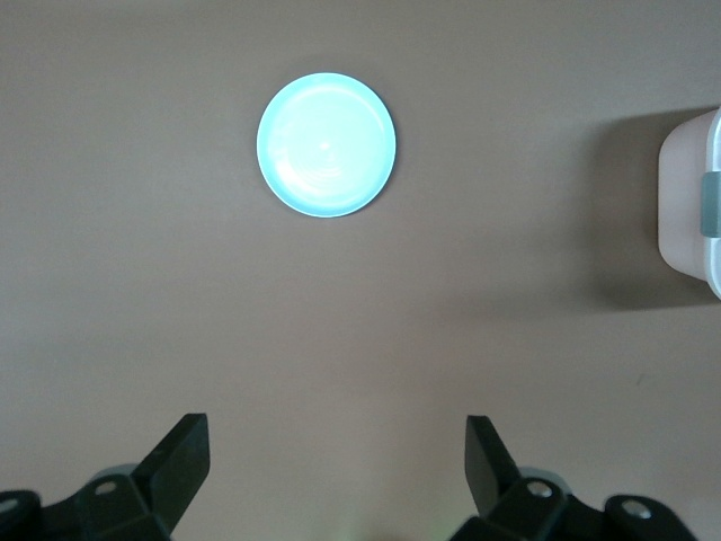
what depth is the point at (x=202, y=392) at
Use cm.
About 67.0 centimetres
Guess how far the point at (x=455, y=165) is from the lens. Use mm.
About 585 millimetres
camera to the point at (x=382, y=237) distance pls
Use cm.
About 60.9 centimetres
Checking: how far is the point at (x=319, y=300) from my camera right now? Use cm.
About 63.1 centimetres
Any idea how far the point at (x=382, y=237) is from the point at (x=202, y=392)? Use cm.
About 36.6 centimetres
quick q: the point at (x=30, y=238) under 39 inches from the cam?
Yes
